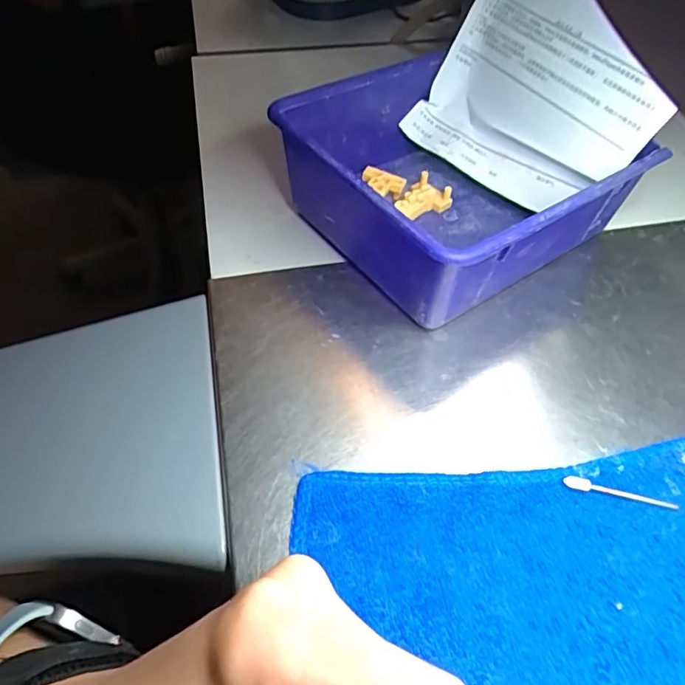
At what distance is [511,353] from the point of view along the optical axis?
0.924 ft

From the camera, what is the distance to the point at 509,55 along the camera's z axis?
0.337 m

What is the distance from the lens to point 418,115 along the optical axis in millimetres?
364

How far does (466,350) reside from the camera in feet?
0.924

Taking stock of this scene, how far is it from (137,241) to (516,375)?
1.458 meters

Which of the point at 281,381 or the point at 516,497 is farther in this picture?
the point at 281,381

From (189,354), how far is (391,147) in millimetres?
196

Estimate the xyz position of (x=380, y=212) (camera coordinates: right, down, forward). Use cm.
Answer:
(1.8, -6.1, 25.1)

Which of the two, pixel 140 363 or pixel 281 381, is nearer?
pixel 281 381

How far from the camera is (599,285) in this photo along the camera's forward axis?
1.028 ft

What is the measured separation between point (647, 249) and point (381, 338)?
0.188 m

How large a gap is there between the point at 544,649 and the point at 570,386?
12.3cm

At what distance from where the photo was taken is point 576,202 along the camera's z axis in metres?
0.261

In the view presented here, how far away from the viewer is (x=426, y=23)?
50.1cm

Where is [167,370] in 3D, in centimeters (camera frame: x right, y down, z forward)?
(-11.0, 1.8, 33.7)

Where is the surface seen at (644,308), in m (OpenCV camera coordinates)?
(0.170, -0.019, 0.303)

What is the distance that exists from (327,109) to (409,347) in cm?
15.3

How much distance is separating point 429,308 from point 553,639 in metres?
0.150

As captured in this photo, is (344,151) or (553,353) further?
(344,151)

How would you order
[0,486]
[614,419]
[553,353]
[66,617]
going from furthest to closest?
[0,486]
[553,353]
[614,419]
[66,617]

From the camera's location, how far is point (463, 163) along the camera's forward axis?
354 millimetres

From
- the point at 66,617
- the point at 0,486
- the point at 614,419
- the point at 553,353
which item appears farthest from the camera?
the point at 0,486

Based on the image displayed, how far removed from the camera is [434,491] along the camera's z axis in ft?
0.759
